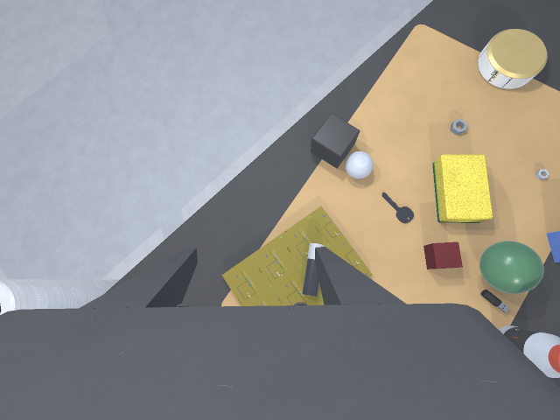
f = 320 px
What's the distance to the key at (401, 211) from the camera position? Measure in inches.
Roughly 18.3 in from the viewpoint.
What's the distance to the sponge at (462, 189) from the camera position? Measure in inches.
Roughly 17.1 in from the viewpoint.
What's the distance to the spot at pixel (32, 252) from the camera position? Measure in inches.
Roughly 54.0 in from the viewpoint.
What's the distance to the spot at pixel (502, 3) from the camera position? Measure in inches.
Roughly 20.9 in from the viewpoint.
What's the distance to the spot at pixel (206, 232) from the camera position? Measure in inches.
Roughly 18.9 in from the viewpoint.
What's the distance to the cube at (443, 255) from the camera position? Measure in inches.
Roughly 16.5 in from the viewpoint.
